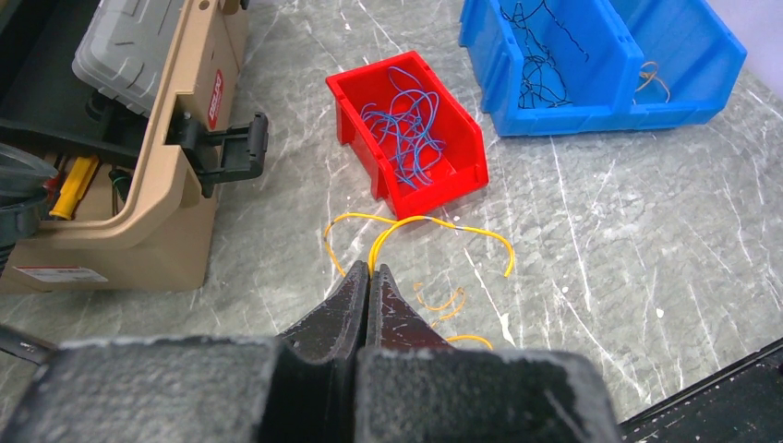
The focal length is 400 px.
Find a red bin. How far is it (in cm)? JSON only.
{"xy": [360, 87], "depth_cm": 47.0}
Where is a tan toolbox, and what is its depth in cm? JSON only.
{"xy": [139, 260], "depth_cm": 31.2}
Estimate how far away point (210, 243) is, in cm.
42.6
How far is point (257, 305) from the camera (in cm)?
40.0
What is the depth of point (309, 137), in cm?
50.3
